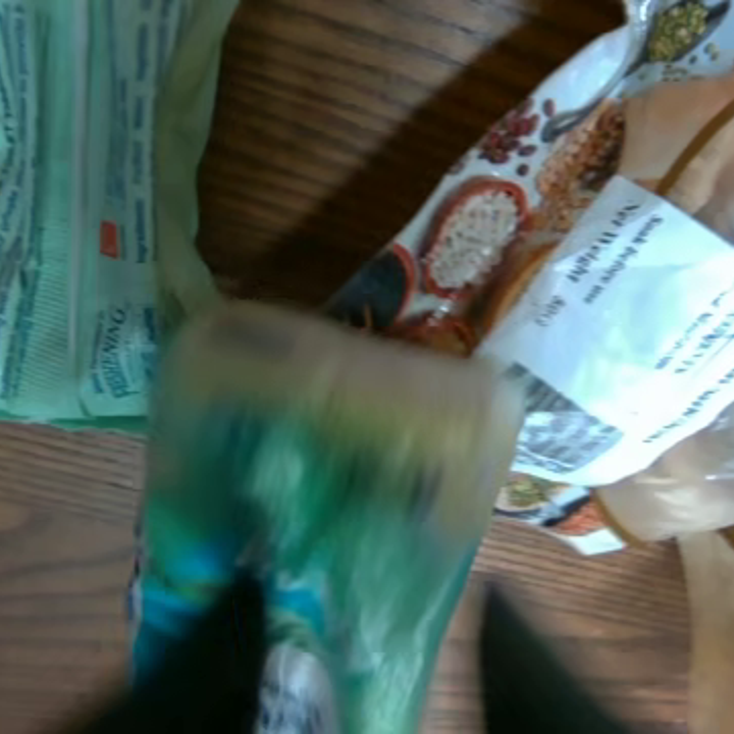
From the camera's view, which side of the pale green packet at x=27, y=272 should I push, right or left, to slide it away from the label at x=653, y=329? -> Right.
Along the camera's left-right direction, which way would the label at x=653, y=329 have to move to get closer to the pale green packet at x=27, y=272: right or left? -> Left.
